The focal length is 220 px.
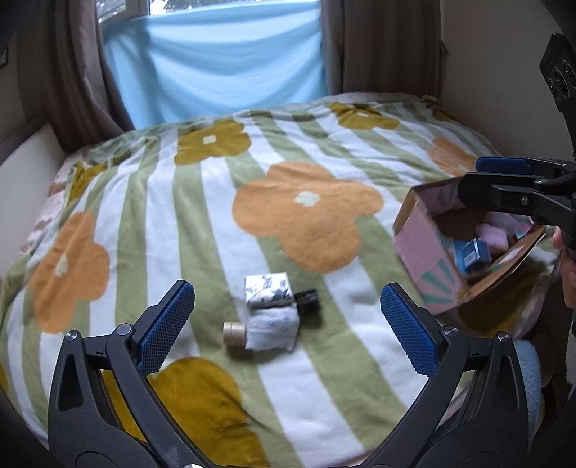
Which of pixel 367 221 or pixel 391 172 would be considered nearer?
pixel 367 221

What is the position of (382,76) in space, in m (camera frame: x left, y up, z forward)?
(-0.497, 0.769, 0.924)

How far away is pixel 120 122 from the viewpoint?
74.9 cm

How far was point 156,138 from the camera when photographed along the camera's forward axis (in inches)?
26.37

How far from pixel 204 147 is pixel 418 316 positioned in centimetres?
67.1

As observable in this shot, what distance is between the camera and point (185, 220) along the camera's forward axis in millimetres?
394

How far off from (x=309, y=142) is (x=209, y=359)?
59.8 cm

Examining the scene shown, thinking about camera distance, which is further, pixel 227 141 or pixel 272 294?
pixel 227 141

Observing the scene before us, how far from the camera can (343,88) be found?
0.960 metres

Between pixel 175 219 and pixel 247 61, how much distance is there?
2.964 feet

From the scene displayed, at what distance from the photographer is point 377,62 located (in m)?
0.861

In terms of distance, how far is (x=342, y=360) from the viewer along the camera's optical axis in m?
0.238

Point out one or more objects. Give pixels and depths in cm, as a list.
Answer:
- white packet [267,290]: 28.6 cm
- box [428,252]: 25.0 cm
- bed [216,223]: 39.4 cm

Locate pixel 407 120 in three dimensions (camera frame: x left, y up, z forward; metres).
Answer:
(-0.478, 0.405, 0.736)

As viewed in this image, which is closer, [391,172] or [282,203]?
[282,203]

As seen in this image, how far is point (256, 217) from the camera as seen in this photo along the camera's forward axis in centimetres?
39.9

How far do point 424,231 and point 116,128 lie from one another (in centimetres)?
109.7

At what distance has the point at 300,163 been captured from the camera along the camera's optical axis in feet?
1.698
